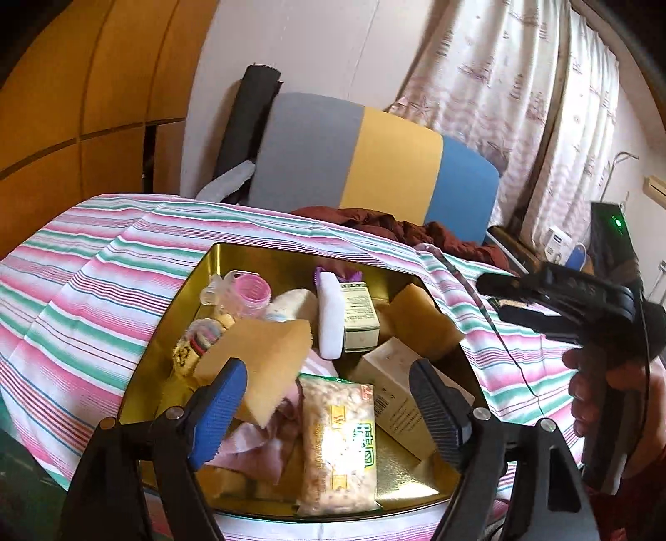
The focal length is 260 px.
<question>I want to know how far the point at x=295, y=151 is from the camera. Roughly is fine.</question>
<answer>The camera sees the point at x=295, y=151 at a depth of 89 cm.</answer>
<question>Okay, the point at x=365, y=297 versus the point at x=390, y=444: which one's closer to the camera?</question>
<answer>Between the point at x=390, y=444 and the point at x=365, y=297, the nearer to the camera turns out to be the point at x=390, y=444.</answer>
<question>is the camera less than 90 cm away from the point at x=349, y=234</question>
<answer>yes</answer>
